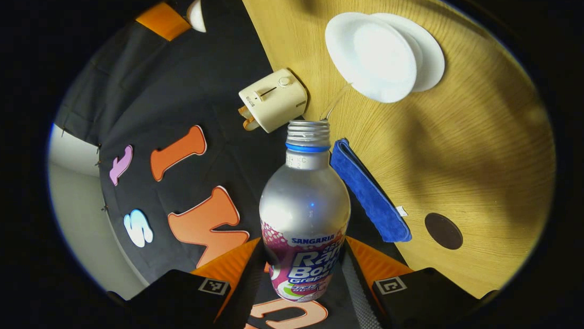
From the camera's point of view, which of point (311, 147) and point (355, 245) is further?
point (355, 245)

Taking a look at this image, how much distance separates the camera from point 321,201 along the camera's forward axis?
0.287 ft

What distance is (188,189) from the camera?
0.53 meters

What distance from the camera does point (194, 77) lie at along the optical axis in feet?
1.51

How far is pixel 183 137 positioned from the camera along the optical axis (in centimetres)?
52.6

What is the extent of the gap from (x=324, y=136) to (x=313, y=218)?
0.05m

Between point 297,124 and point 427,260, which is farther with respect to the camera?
point 427,260

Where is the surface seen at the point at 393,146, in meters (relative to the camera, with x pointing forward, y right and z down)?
(0.214, 0.146, -0.031)

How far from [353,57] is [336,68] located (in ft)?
0.45

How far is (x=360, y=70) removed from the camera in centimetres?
11.1

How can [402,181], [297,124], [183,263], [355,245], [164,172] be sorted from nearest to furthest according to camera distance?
1. [297,124]
2. [355,245]
3. [402,181]
4. [183,263]
5. [164,172]

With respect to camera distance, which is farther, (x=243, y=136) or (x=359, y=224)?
(x=243, y=136)

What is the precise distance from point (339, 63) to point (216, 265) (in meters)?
0.20

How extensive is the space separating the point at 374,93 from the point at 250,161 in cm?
48.5

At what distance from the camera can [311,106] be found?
45.0cm

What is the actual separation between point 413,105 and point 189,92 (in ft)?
2.10

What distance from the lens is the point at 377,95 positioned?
10.4 centimetres

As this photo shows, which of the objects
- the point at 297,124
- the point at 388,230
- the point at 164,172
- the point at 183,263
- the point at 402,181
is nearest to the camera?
the point at 297,124

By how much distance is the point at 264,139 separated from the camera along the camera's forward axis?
543mm

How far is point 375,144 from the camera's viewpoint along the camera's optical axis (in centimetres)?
25.9

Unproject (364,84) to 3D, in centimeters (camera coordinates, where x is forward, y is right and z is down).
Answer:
(11.3, 5.7, -7.4)

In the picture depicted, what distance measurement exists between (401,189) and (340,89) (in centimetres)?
22.1

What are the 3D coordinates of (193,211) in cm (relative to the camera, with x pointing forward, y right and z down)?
(49.1, -33.9, 18.0)
